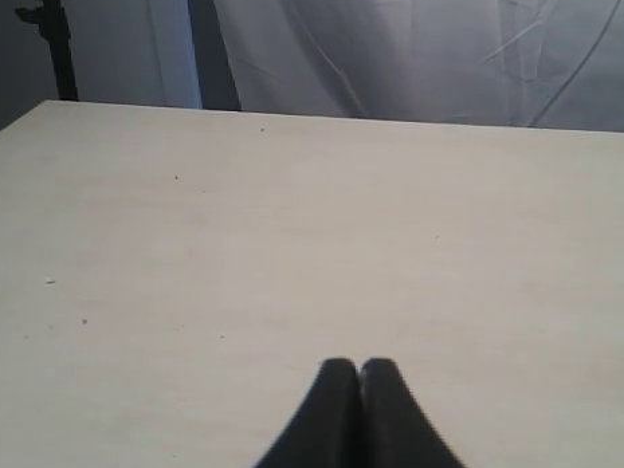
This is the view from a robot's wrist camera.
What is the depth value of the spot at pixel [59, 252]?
about 46.9 cm
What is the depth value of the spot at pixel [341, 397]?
about 9.9 cm
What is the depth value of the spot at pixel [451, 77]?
about 78.7 cm
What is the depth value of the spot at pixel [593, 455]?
about 31.2 cm
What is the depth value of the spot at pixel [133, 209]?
about 51.5 cm
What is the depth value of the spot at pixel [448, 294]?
about 41.7 cm
